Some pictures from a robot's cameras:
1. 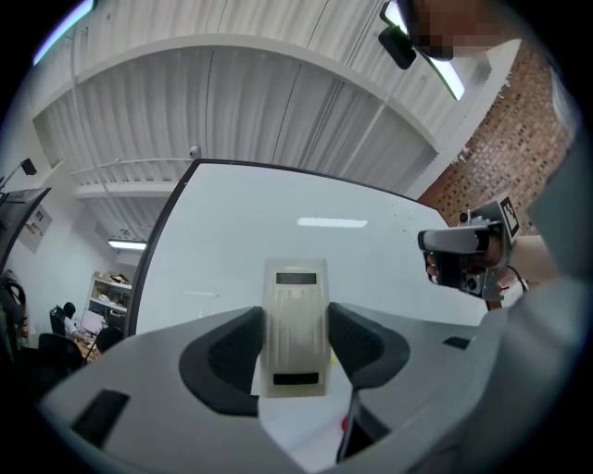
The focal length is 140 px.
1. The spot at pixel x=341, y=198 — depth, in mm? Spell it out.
three hundred seventy-two millimetres
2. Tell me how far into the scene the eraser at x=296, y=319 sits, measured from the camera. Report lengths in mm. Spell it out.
ninety-three millimetres
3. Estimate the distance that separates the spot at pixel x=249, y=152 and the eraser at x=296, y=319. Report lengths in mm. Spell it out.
one thousand six hundred ninety-four millimetres
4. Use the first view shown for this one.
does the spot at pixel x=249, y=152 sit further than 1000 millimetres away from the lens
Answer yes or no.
yes
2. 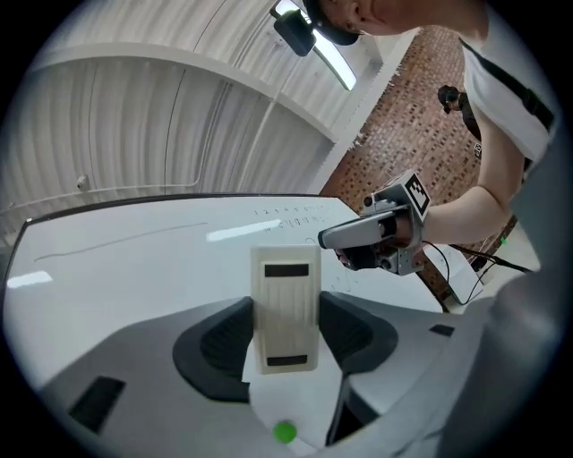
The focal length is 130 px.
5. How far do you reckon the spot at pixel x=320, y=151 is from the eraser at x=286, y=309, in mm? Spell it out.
two thousand five hundred twenty-four millimetres
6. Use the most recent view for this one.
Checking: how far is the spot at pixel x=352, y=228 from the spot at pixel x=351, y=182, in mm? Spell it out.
one thousand nine hundred seventy-two millimetres
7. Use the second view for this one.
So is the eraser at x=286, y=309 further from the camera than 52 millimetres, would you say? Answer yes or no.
yes
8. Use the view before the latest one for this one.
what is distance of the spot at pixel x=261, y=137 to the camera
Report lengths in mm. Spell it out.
one thousand two hundred seventy-eight millimetres
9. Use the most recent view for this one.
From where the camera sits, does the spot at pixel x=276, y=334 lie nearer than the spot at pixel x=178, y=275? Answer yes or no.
yes
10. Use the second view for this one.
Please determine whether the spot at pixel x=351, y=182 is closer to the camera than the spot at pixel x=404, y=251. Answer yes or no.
no
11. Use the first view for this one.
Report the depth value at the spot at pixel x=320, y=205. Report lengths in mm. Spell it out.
three hundred twenty-nine millimetres
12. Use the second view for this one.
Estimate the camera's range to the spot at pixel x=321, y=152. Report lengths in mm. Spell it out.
two thousand one hundred fifty-one millimetres
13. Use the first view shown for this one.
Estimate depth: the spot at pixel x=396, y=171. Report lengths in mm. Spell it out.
one thousand seven hundred eighty-nine millimetres
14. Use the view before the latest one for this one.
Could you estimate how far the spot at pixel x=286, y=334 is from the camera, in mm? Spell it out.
eighty-six millimetres
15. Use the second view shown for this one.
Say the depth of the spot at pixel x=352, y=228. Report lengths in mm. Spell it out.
one hundred forty-nine millimetres
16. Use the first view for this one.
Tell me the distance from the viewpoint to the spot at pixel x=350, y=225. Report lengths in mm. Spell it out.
three hundred nineteen millimetres
